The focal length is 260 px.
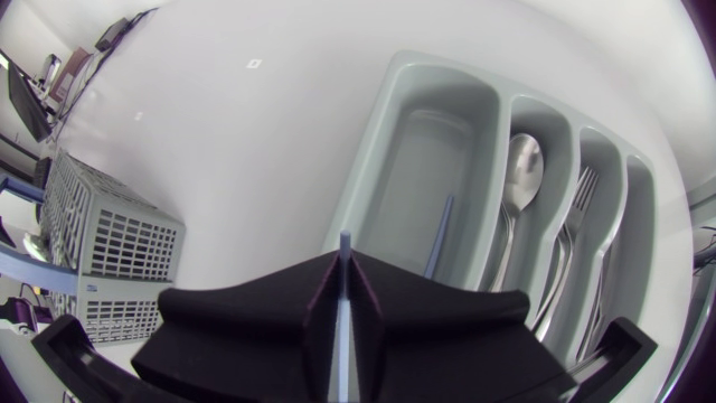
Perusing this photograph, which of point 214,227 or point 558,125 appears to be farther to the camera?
point 214,227

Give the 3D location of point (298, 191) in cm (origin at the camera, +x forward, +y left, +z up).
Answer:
(21.3, 4.2, -0.3)

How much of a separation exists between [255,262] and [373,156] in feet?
0.43

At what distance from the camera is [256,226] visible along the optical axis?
21.0 centimetres

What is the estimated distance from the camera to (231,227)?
0.701 feet

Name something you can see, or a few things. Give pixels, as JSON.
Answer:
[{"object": "blue utensil", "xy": [344, 301]}]

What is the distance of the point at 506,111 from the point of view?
0.468 feet

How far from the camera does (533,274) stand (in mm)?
140

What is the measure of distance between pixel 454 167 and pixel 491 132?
0.163 ft

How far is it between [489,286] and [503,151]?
10.0 cm

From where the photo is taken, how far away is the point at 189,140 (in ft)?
0.84

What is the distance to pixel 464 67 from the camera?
156 millimetres

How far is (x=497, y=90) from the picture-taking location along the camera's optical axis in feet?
0.48

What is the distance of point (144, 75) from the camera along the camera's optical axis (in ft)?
1.14

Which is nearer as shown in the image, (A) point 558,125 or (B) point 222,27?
(A) point 558,125

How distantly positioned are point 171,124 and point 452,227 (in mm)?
348

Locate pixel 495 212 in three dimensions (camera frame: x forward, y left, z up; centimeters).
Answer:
(12.9, -8.5, -1.3)

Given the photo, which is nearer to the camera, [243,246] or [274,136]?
[243,246]
